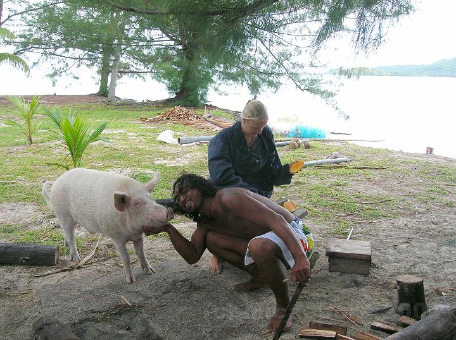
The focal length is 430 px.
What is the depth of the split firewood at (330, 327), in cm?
295.5
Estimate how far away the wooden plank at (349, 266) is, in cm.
389.1
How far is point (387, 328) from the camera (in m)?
3.006
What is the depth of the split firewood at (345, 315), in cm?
321.5
